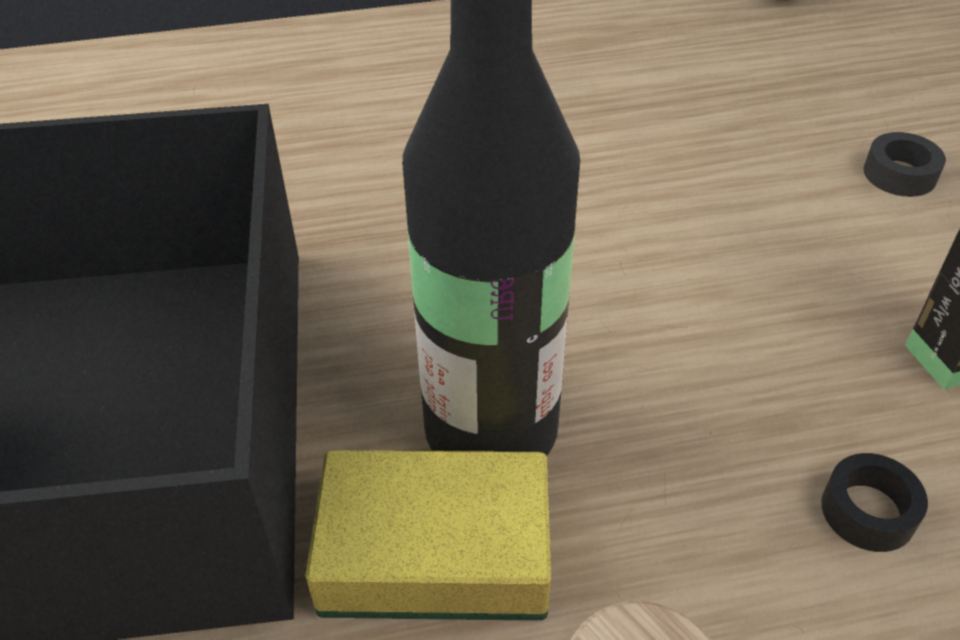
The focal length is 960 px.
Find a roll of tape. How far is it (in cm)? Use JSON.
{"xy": [864, 523], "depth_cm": 47.7}
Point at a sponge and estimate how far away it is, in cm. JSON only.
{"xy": [431, 536], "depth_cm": 45.2}
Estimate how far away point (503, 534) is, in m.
0.452
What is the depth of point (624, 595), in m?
0.473
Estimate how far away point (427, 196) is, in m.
0.392
